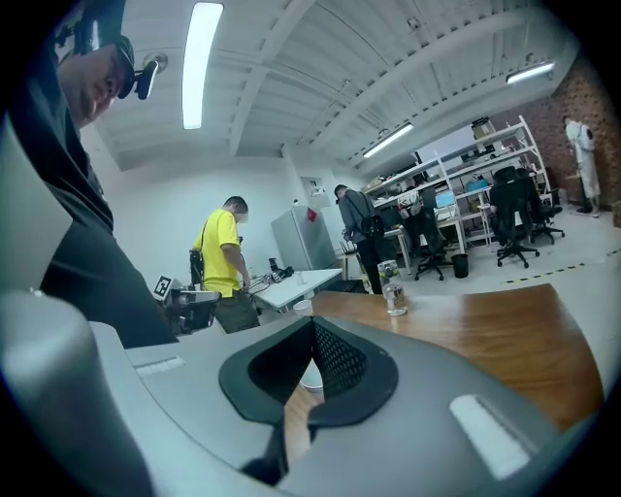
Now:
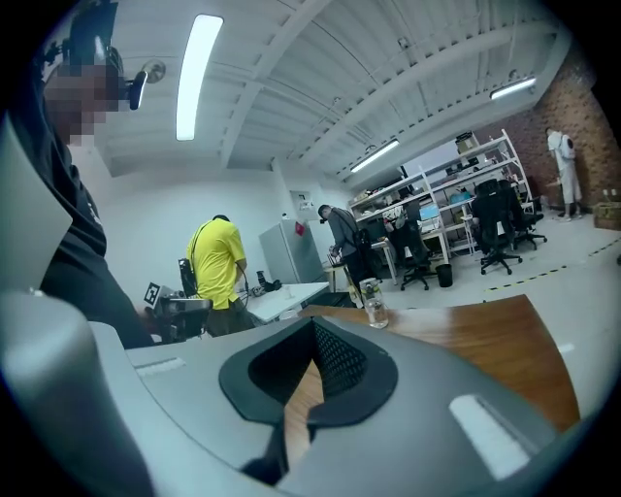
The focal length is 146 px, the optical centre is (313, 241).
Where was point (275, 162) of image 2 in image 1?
[284, 148]
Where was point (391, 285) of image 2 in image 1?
[405, 275]
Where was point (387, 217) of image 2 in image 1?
[402, 203]
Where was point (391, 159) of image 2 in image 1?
[405, 144]
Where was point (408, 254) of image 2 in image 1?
[424, 243]
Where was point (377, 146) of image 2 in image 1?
[390, 130]
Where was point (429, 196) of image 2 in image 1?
[445, 183]
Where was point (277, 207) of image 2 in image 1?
[288, 193]
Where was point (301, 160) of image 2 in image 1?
[311, 146]
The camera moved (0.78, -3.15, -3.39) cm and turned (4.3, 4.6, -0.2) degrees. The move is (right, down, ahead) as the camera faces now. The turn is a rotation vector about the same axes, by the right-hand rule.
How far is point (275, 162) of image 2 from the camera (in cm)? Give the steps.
Match in image 1: (284, 148)
Lens distortion: too large to triangulate
Depth by eye ≈ 245.5 cm
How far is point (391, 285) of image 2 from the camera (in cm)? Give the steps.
Match in image 1: (405, 275)
Lens distortion: too large to triangulate
Depth by eye ≈ 231.4 cm
